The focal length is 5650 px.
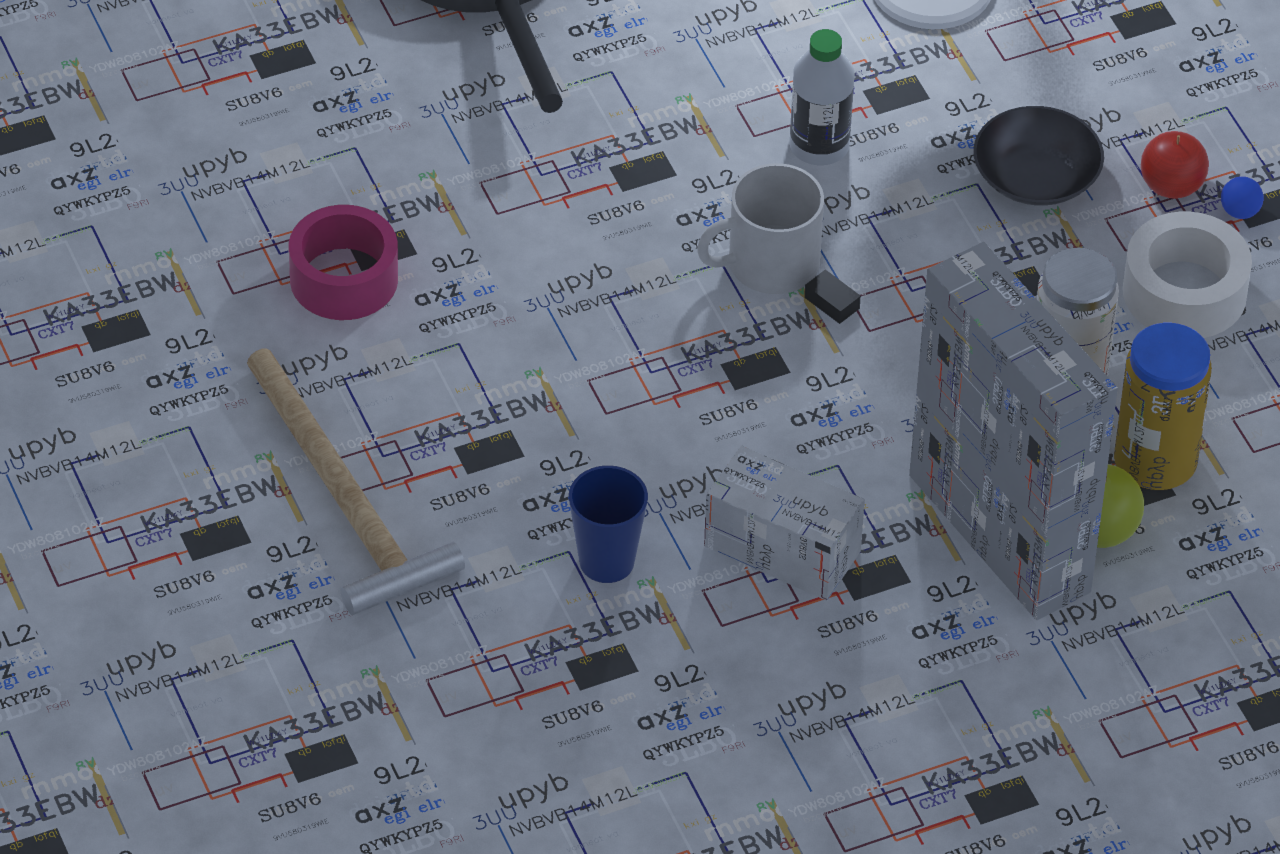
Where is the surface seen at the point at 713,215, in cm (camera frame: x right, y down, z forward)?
(6.9, -19.8, 528.7)

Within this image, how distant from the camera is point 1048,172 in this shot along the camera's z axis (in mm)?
5324

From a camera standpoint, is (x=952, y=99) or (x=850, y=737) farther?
(x=952, y=99)

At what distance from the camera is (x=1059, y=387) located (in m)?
4.789

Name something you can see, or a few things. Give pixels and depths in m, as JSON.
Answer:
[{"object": "bottle", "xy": [822, 101], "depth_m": 5.262}, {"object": "ball", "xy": [1242, 197], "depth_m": 5.267}]

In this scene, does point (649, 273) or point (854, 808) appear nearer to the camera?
point (854, 808)

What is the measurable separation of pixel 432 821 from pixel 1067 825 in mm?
544

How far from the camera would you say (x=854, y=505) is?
497.0 cm

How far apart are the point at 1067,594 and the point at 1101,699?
108 millimetres

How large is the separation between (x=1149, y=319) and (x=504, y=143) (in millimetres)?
636

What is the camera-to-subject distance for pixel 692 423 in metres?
5.124

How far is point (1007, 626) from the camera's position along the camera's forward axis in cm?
498.2

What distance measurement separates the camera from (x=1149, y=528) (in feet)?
16.589

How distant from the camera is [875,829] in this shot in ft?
15.876

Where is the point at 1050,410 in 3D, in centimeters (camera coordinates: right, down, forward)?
(34.7, -1.4, 478.1)

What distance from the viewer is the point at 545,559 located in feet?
16.472

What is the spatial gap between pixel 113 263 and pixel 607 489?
0.561 m
